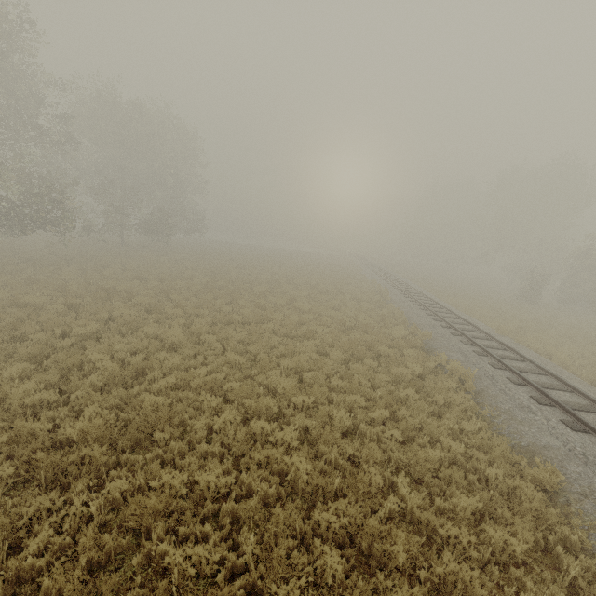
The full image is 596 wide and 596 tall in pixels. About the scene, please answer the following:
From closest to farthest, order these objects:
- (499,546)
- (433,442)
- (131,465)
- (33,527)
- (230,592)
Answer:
(230,592)
(33,527)
(499,546)
(131,465)
(433,442)

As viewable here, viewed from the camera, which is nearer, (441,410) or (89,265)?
(441,410)

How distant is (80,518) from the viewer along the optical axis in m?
4.83

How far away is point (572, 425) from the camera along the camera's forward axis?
809 centimetres

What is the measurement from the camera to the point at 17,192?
17672 mm

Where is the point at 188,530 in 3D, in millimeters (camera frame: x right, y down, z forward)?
(-1718, 3649, 4680)

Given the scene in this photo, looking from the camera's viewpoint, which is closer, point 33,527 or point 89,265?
point 33,527

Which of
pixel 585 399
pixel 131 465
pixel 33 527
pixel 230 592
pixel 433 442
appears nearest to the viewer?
pixel 230 592

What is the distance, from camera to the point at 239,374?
30.5 feet

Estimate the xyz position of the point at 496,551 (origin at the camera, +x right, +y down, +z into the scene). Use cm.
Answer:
(329, 420, 493)

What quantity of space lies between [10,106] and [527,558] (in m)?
31.4

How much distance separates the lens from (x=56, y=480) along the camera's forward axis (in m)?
5.42

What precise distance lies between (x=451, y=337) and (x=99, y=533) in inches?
583

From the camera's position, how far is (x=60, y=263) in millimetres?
20188

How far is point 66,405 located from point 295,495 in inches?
239

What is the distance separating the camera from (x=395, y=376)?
10.5 m

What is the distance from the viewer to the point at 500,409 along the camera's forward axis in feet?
29.2

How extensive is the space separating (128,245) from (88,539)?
114 ft

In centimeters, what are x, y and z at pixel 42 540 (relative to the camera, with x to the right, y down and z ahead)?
(-355, 336, 413)

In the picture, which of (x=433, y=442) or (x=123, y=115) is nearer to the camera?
(x=433, y=442)
